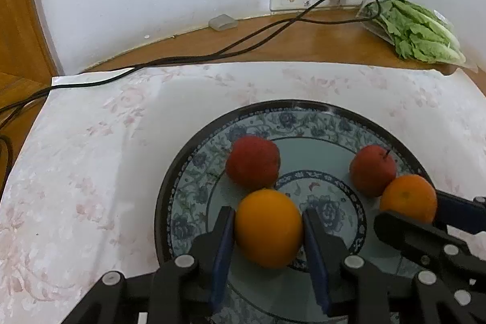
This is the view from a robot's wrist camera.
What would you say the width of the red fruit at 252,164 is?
28 mm
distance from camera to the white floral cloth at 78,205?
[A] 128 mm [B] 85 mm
A
